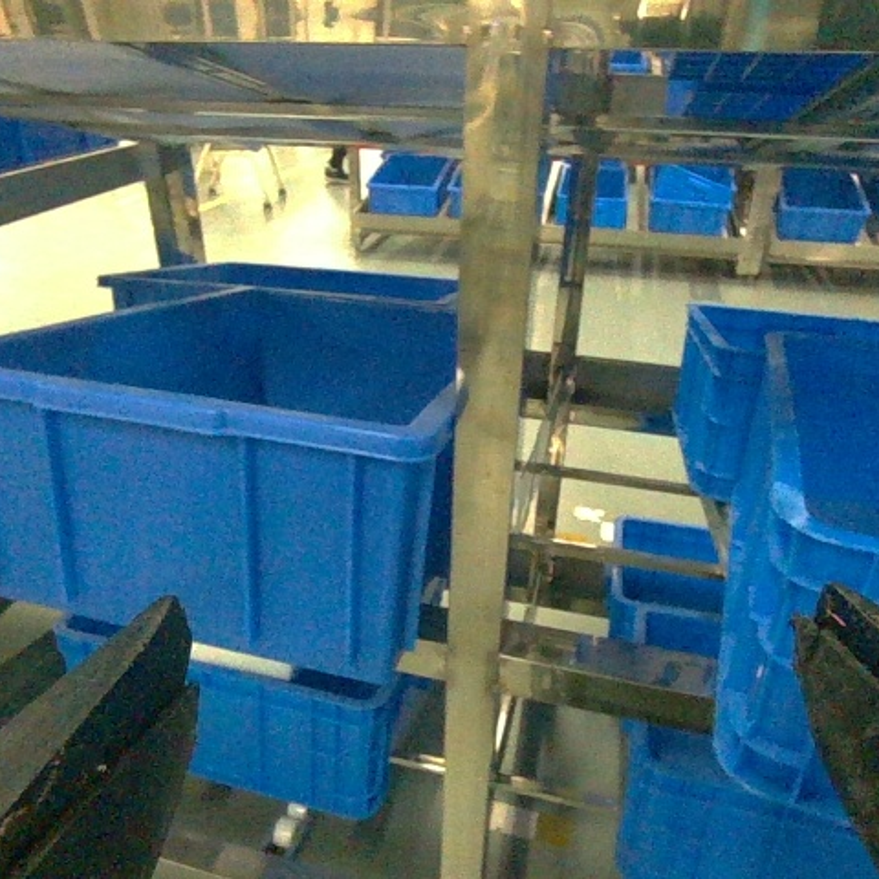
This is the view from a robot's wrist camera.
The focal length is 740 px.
Figure out whether the big blue rectangular crate @ (132,466) lies left or right of the hand.
left
In the direction the gripper is pointing, how far off is the big blue rectangular crate @ (132,466) in cm? A rough figure will do.
31 centimeters
